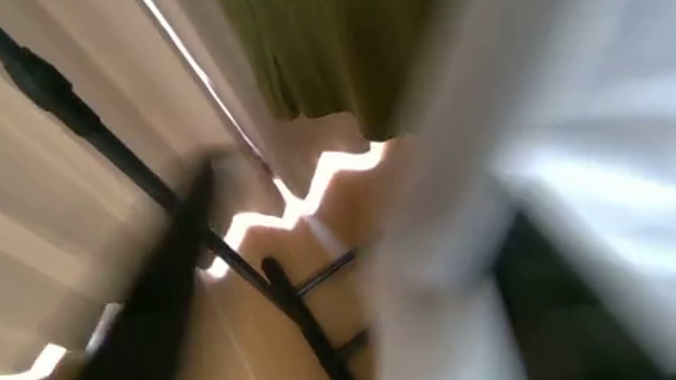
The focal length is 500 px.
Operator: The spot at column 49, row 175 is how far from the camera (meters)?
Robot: 0.761 m
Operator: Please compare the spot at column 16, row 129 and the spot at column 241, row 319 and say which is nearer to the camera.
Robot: the spot at column 16, row 129
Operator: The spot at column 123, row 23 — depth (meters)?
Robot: 0.646 m
